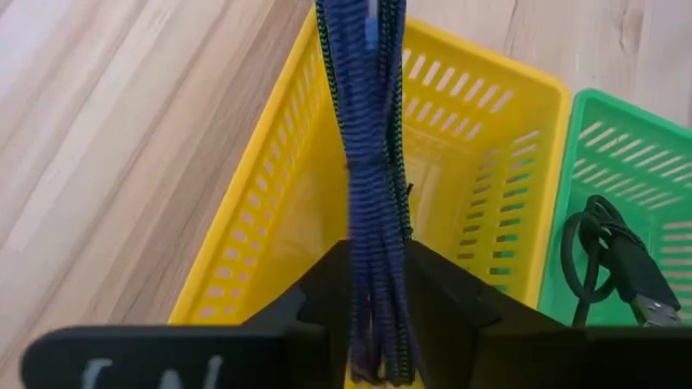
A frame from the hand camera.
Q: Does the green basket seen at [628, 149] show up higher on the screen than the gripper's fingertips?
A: Yes.
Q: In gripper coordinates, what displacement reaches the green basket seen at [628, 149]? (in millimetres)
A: The hand-frame displacement from the fingertips to the green basket seen at [628, 149] is 123 mm to the right, 20 mm up and 68 mm forward.
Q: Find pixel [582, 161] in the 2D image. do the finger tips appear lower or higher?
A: In the 2D image, the finger tips appear lower than pixel [582, 161].
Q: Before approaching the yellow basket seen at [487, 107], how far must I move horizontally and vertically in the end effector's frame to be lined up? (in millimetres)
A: It's 55 mm to the right and 39 mm up in the gripper's frame.
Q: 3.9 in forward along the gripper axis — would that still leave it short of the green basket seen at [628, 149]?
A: no
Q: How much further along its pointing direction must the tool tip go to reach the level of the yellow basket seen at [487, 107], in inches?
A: Close to 2.9 in.
